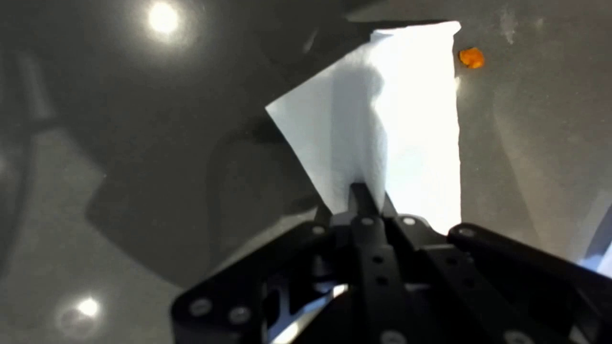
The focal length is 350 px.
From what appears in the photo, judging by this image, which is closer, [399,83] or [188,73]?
[399,83]

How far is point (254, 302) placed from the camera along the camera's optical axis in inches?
3.48

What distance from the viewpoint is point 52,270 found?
0.204 metres

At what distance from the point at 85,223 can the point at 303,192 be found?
124 mm

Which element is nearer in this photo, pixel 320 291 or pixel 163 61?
pixel 320 291

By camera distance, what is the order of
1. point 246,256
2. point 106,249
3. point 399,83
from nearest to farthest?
point 246,256 < point 399,83 < point 106,249

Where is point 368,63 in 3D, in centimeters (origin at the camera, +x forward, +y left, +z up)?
(15.2, -2.6, 4.7)

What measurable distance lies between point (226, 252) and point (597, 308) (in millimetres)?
173

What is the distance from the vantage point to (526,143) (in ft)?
0.682

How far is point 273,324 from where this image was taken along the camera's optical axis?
98 mm

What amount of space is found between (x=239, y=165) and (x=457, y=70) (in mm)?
131

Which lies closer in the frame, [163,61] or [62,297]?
[163,61]

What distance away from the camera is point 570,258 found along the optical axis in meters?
0.233

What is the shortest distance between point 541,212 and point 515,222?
0.017 meters

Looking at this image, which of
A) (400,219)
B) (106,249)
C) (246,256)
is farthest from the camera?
(106,249)

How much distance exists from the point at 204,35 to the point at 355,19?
0.078 meters

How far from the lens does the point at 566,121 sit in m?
0.206

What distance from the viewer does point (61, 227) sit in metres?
0.198

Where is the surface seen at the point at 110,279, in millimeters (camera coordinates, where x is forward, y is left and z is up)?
(209, 117, -63)

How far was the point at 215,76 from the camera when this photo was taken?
0.183 m

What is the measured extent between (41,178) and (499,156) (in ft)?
0.849

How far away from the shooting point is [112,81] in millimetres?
179

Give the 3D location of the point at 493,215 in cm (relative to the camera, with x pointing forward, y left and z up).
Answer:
(21.9, -11.6, -2.7)
